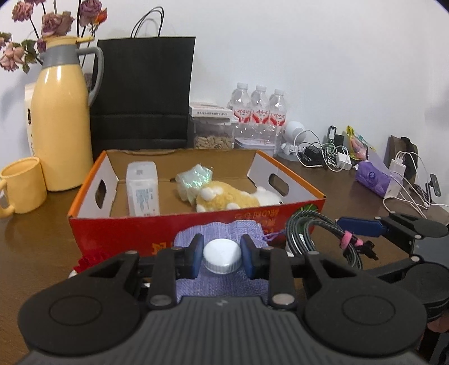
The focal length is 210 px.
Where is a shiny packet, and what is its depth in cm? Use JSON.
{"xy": [194, 180], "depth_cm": 33.7}
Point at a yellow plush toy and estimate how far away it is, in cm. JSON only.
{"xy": [222, 196], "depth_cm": 28.6}
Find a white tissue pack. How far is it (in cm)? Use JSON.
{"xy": [142, 188], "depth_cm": 24.5}
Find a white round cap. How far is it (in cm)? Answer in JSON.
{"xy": [222, 257], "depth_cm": 13.2}
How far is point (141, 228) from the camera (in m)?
0.201
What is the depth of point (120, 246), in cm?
20.5
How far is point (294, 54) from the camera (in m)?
0.586
